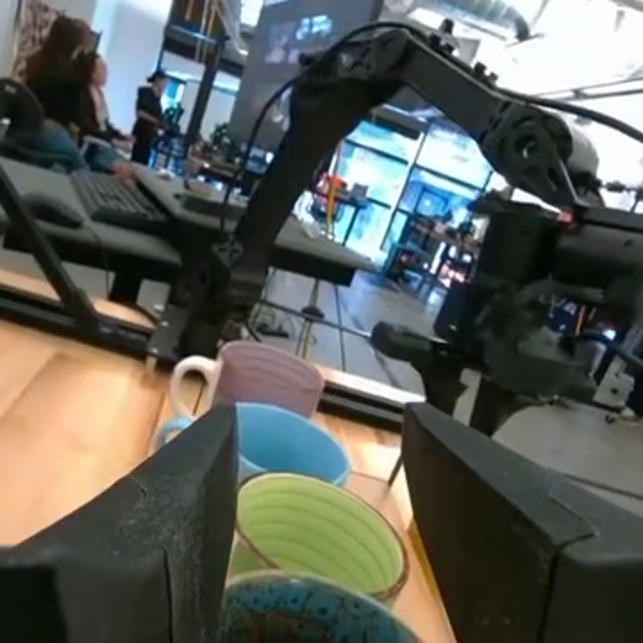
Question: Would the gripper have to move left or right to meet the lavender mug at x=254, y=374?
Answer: left

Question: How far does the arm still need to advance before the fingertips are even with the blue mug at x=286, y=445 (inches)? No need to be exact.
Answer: 9in

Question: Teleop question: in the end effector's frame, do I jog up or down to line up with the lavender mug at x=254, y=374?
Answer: down

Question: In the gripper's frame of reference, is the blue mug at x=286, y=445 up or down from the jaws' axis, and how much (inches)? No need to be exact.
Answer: down 6in

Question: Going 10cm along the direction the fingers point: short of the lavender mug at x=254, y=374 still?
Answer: yes

